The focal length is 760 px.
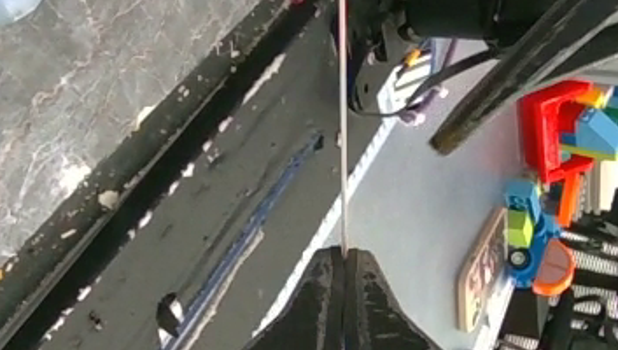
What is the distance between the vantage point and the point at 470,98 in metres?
0.150

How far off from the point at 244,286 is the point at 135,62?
0.140 m

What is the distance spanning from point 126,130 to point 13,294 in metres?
0.077

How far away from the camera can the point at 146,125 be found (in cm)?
32.1

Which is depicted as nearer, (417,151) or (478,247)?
(417,151)

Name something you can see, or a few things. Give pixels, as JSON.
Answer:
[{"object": "card", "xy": [342, 72]}]

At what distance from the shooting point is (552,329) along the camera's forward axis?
385.8 cm

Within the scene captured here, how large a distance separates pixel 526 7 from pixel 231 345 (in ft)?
0.834

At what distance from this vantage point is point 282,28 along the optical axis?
1.325 ft

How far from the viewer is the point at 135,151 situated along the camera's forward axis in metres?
0.318

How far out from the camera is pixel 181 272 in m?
0.351

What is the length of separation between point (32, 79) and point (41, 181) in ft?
0.118

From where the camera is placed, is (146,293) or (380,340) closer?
(380,340)

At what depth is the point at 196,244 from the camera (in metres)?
0.360

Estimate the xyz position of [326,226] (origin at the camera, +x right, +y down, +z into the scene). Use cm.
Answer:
(1.1, 3.2, 46.8)

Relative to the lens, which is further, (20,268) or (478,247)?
(478,247)

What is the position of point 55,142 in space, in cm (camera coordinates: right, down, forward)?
(-9.0, -1.2, 27.7)

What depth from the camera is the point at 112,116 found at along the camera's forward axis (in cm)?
30.2
